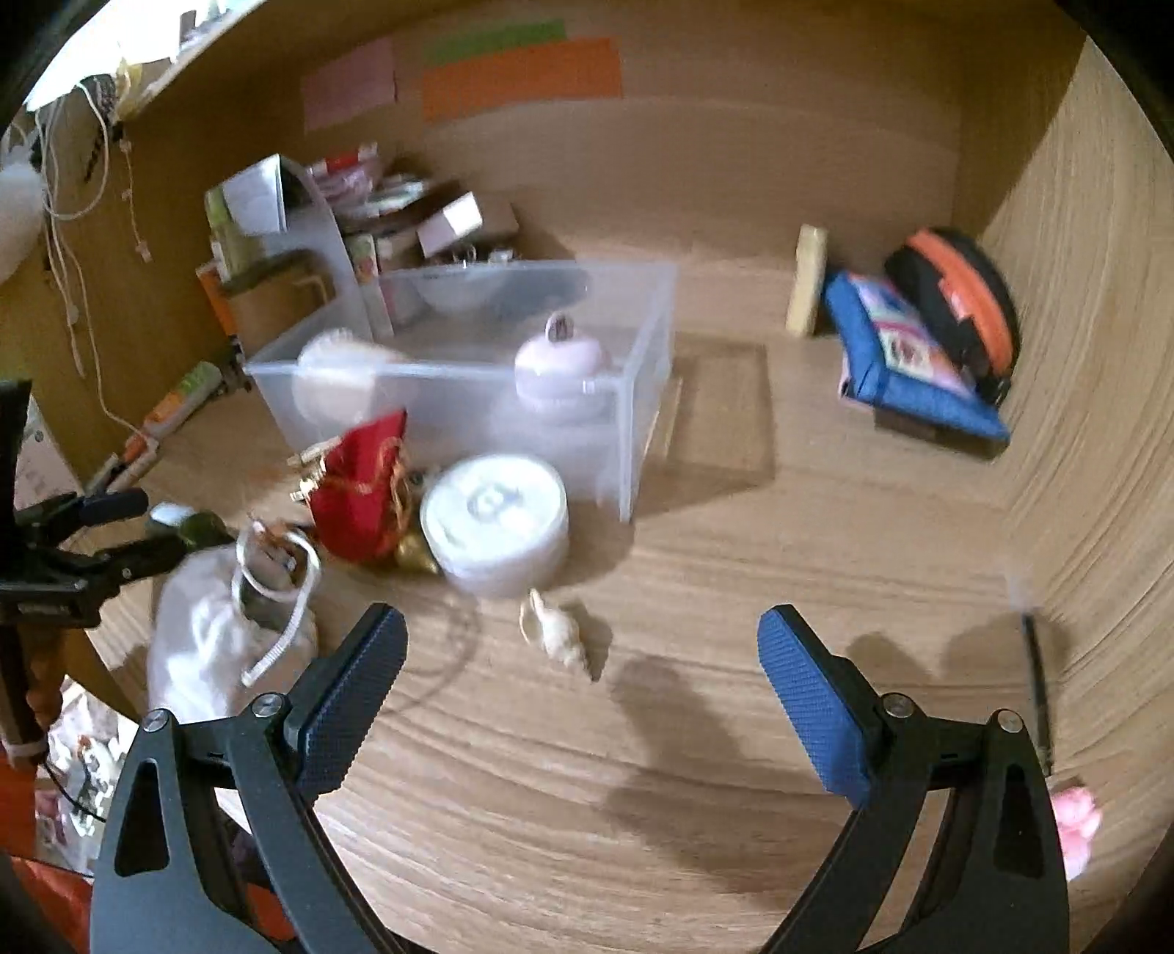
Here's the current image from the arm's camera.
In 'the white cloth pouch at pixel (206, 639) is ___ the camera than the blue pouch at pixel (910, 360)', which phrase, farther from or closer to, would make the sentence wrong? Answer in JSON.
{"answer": "farther from"}
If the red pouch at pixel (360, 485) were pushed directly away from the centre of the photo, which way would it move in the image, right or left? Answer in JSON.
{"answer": "left"}
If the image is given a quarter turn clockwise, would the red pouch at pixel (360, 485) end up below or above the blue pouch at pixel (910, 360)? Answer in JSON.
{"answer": "above"}
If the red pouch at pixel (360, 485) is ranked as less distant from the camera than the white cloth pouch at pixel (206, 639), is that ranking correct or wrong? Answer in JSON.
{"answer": "wrong"}
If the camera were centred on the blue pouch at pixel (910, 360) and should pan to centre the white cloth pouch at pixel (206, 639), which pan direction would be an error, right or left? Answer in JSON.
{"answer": "right"}
